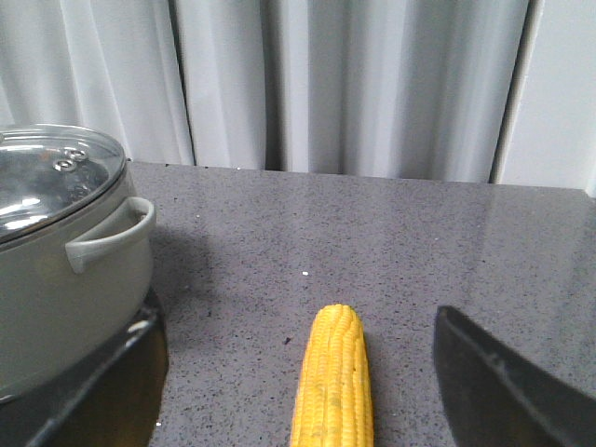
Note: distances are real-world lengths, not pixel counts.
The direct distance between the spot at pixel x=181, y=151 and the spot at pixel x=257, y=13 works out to 23.9 centimetres.
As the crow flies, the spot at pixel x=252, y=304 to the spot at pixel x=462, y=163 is 40.6 centimetres.
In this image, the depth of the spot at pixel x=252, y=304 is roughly 43.5 centimetres.
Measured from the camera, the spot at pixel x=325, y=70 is 64.8 centimetres away.
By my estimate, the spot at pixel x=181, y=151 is 72.5 centimetres from the camera.
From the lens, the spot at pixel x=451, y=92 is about 64.8 centimetres away.
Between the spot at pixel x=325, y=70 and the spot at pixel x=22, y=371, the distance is 50.8 centimetres.
